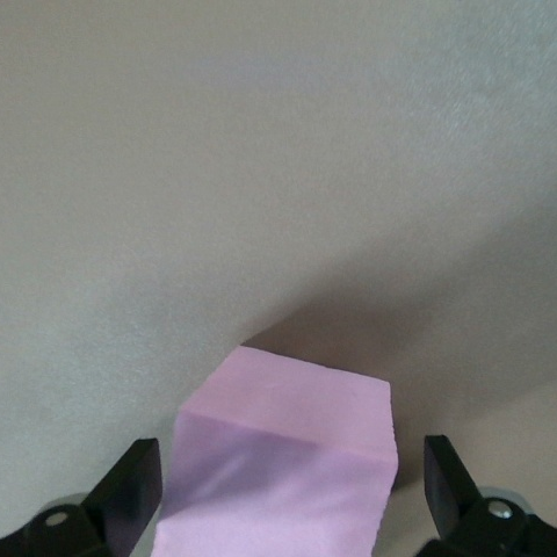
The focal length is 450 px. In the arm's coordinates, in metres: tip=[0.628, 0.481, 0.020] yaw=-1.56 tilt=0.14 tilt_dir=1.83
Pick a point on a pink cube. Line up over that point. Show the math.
Pink cube: at (287, 454)
Spot straight below the gripper: (293, 443)
Offset right in the image: about 0.006 m
Offset up in the image: about 0.017 m, ignoring height (the point only appears below the landing spot because of the viewpoint)
Image right, in the arm's axes = (cos(yaw), sin(yaw)) = (cos(-1.56), sin(-1.56)) = (0.011, -1.000)
Image up, in the arm's axes = (-sin(yaw), cos(yaw)) = (1.000, 0.011)
Move = offset right * image right + offset up * image up = 0.006 * (0.011, -1.000) + 0.017 * (1.000, 0.011) = (0.017, -0.006) m
Target = tip + move = (0.628, 0.481) + (0.017, -0.006) = (0.645, 0.475) m
Length of the move = sqrt(0.017^2 + (-0.006)^2) = 0.018 m
Lined up before moving (within 0.02 m)? 0.018 < 0.02, so yes
